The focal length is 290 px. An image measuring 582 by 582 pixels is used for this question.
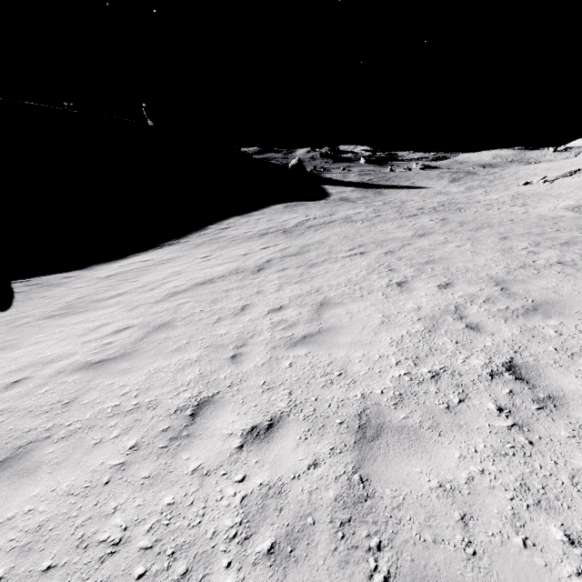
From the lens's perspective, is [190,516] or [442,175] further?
[442,175]

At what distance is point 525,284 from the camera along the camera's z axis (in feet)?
21.5

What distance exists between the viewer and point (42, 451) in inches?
137

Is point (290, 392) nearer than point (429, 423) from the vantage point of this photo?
No

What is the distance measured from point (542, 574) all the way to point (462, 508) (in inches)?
19.9

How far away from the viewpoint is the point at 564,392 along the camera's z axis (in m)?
3.30

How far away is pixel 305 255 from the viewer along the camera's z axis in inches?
512

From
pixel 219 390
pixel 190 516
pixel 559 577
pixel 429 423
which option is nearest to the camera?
pixel 559 577

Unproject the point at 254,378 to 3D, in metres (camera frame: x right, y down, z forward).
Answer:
(-0.57, 1.35, 4.47)

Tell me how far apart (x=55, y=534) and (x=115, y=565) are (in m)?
0.73

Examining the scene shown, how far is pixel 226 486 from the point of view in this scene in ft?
9.00

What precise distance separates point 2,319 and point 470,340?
1400 cm

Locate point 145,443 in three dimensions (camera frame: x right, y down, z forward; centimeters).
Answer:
(-171, 179, 342)

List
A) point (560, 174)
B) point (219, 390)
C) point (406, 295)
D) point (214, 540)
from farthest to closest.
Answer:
point (560, 174) → point (406, 295) → point (219, 390) → point (214, 540)

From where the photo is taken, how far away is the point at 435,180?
1838 inches

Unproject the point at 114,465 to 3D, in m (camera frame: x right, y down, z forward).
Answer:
(-1.92, 1.89, 3.16)

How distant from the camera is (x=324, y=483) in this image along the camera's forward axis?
262cm

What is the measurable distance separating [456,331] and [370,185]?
50228 millimetres

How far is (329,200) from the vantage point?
3791 cm

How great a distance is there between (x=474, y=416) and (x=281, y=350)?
3.01 meters

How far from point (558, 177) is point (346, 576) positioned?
37725 mm

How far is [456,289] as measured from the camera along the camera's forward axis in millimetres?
6773

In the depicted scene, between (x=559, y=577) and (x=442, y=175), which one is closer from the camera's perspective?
(x=559, y=577)
